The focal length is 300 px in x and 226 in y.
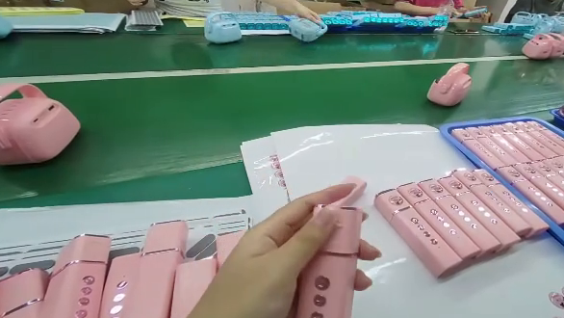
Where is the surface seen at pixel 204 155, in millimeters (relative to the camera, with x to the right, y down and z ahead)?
(-111, -11, 496)

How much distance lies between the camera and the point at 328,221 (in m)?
0.20

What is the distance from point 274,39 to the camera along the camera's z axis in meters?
1.09

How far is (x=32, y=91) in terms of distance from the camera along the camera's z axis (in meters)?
0.49

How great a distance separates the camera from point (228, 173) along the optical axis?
0.46 m

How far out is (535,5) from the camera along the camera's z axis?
1.76m

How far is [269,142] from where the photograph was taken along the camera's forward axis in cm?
49.0

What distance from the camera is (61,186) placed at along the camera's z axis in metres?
0.47

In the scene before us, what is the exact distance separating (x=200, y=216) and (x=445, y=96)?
1.797 ft

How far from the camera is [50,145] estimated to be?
47.7 centimetres

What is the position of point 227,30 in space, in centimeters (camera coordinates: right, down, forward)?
(-17.4, -52.9, 91.0)

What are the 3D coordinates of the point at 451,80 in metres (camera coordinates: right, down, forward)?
(0.360, -0.216, 0.554)

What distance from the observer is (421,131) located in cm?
48.6
